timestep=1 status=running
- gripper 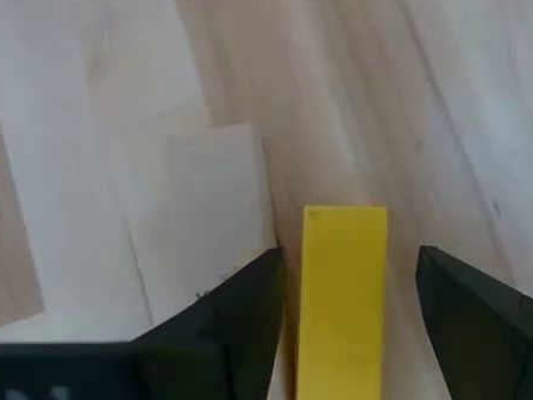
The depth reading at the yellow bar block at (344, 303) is 4.4 inches.
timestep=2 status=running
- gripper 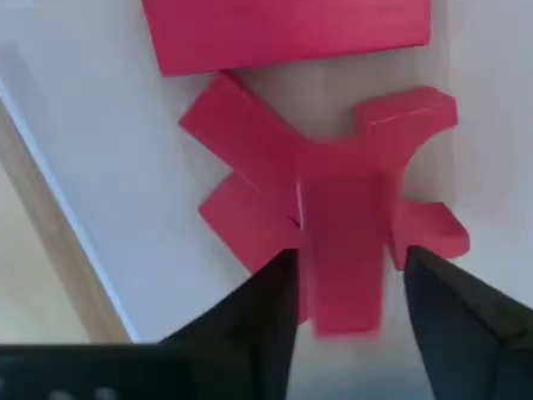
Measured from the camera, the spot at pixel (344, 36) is 4.1 inches away.
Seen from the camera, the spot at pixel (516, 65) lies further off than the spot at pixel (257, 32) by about 1.3 inches.
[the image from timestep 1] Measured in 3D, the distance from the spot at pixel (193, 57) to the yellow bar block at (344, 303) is 4.1 inches.
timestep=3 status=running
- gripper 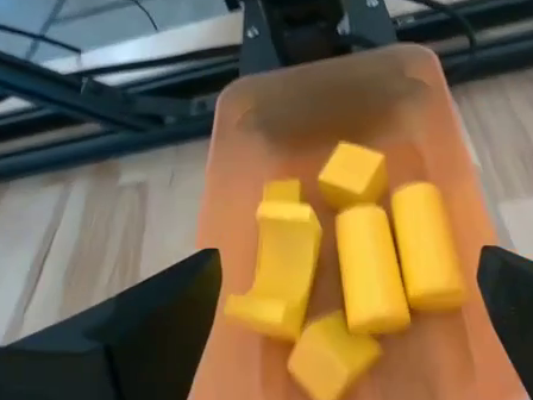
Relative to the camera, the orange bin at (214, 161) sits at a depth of 9.0 inches.
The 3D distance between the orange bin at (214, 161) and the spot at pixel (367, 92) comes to 4.2 inches.
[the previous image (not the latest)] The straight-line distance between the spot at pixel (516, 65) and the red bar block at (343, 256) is 4.2 inches.
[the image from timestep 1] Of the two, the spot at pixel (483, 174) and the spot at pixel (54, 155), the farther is the spot at pixel (54, 155).
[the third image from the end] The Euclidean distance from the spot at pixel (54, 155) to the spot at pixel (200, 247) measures 2.9 inches.
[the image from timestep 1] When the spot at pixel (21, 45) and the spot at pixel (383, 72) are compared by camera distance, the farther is the spot at pixel (21, 45).
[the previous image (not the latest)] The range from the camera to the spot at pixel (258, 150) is 4.9 inches.
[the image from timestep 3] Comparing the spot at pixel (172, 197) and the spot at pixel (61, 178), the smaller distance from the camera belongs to the spot at pixel (172, 197).
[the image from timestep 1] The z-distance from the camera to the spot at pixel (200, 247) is 5.6 inches.
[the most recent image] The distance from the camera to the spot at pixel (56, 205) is 12.9 inches.
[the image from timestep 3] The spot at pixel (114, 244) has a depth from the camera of 11.2 inches.
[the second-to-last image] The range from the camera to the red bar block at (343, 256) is 4.3 inches.
